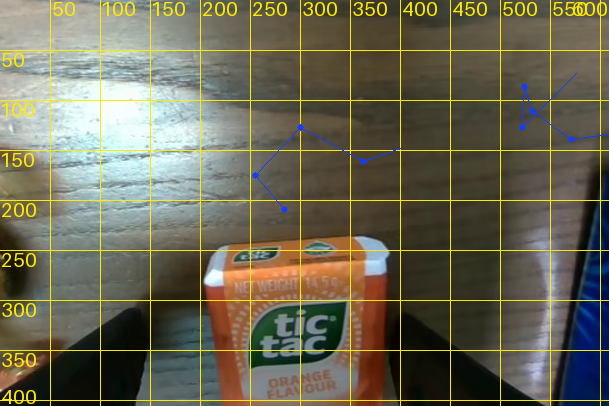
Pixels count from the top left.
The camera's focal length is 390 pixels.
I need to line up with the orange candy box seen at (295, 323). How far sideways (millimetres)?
right by 8 mm
